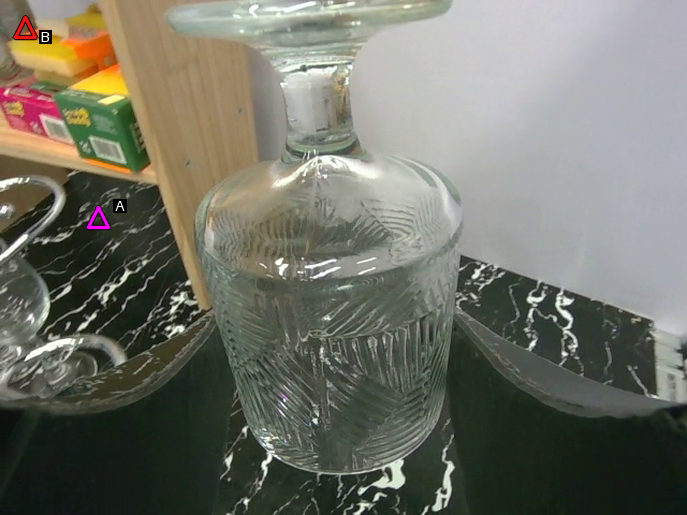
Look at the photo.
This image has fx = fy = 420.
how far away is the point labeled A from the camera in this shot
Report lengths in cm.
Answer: 69.4 cm.
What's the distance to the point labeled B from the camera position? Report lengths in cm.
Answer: 49.0 cm.
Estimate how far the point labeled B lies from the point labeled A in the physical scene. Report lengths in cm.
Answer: 28.9 cm.
